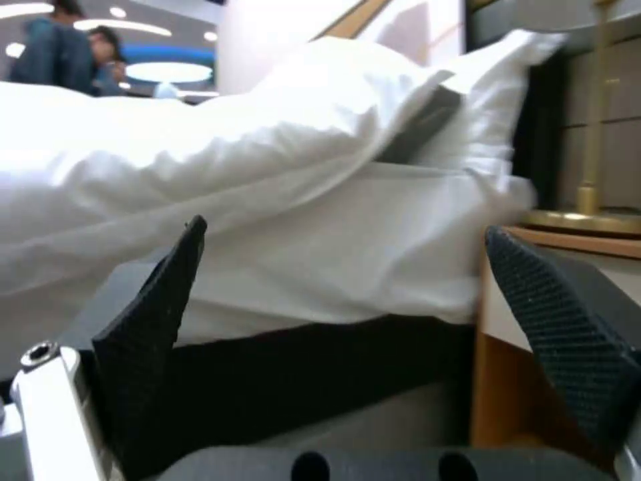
the point at x=501, y=24 depth (from camera) - 84.2 cm
deeper of the point at x=108, y=198 and the point at x=419, y=333 - The point at x=419, y=333
the point at x=494, y=355 vs the point at x=53, y=205 nearer camera - The point at x=53, y=205
the point at x=285, y=439 depth estimate - 50.8 cm
distance from camera to the point at x=298, y=224 - 45.9 cm
point-to-point distance the point at x=419, y=333–the point at x=501, y=24 - 65.7 cm
Distance (the point at x=298, y=224, the point at x=53, y=205) - 26.9 cm
the point at x=108, y=198 ↔ the point at x=285, y=439 distance - 36.4 cm
